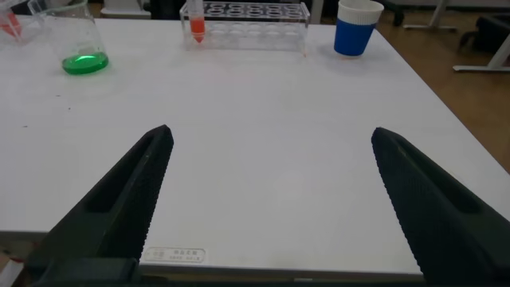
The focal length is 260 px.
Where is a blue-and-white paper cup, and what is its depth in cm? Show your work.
Position in the image: (360, 12)
Edges: (336, 25), (372, 29)
Apparent size = sqrt((372 - 336)^2 + (29 - 25)^2) = 36 px
Physical size ≈ 6.4 cm
Depth = focal length * physical size / apparent size = 260 * 6.4 / 36 = 46.2 cm
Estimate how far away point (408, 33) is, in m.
2.533
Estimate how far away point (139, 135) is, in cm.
33.0
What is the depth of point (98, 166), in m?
0.292
